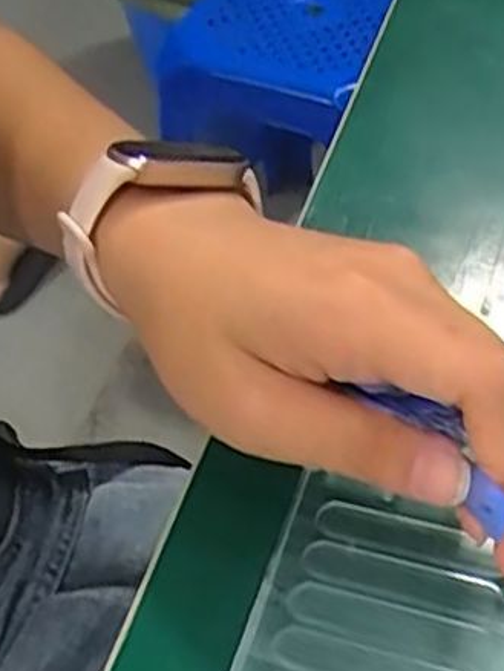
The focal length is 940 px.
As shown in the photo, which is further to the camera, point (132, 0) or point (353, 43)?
point (132, 0)

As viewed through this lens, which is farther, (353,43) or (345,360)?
(353,43)

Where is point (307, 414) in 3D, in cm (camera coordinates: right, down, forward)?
(1.3, 1.9, 22.6)

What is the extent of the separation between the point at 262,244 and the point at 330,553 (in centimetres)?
8.4

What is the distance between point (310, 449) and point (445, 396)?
0.038 m

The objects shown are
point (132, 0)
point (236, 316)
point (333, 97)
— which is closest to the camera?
point (236, 316)

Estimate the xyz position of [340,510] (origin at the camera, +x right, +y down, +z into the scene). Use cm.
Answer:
(2.4, 4.8, 25.4)

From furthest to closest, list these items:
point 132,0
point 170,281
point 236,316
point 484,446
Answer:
point 132,0
point 170,281
point 236,316
point 484,446

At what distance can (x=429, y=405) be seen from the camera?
215 mm

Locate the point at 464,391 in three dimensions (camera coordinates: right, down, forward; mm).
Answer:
(47, 12, 205)

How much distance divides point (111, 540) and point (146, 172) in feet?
0.658

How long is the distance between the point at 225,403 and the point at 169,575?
0.057 metres

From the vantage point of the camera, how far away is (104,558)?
16.10 inches

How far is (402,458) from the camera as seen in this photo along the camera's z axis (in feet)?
0.719

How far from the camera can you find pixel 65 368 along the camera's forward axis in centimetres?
123.0

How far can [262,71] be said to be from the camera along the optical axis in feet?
3.074

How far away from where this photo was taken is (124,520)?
1.413 ft

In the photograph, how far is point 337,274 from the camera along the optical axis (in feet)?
0.719

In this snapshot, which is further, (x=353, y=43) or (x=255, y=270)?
(x=353, y=43)

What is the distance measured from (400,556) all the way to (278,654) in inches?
1.59

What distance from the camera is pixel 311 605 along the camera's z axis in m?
0.239

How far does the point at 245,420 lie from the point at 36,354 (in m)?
1.051

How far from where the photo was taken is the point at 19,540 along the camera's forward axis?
1.372ft
